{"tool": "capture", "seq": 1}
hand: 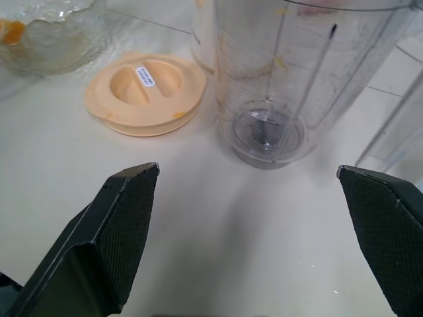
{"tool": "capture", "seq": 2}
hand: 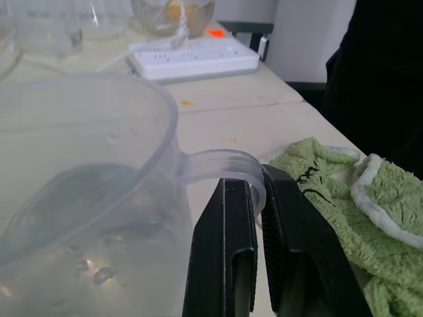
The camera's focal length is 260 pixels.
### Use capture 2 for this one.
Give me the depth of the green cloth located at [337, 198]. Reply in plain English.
About 0.203 m from the camera.

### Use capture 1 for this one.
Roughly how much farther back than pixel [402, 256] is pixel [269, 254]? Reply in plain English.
0.138 m farther.

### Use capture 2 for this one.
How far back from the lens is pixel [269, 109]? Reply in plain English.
Looks like 0.339 m.

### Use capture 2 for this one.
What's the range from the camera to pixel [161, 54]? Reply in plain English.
I'd say 0.383 m.

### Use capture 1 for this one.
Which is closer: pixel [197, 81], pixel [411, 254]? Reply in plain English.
Pixel [411, 254], by the look of it.

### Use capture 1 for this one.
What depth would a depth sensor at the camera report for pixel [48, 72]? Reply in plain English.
Around 0.322 m.

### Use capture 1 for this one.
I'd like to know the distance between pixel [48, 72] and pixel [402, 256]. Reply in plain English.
Just about 0.381 m.

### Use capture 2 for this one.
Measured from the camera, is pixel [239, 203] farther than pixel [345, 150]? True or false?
false

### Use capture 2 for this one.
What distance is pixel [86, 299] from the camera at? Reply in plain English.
Roughly 0.132 m from the viewpoint.

